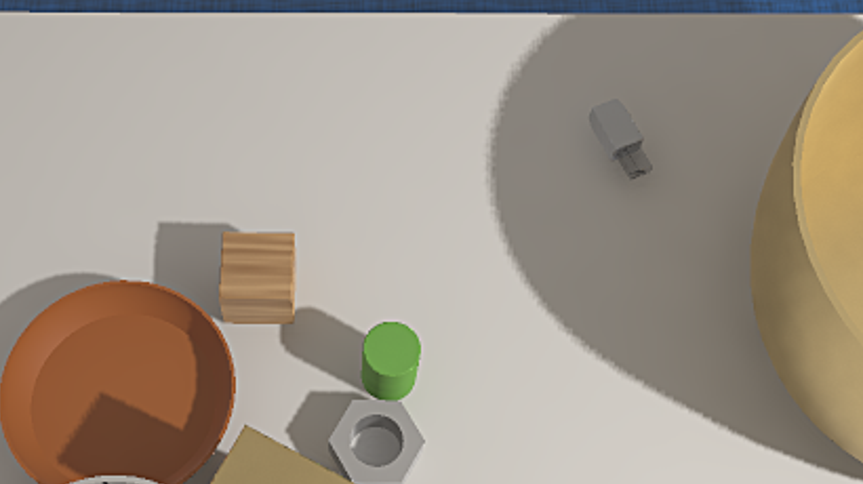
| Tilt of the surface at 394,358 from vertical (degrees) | 90 |
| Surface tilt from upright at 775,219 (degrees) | 2 |
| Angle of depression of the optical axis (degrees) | 65 |
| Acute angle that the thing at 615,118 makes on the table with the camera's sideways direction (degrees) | 65 |
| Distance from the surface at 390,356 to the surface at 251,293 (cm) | 7.3 |
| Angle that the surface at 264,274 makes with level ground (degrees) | 0 |
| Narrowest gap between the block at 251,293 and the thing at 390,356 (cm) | 4.0 |
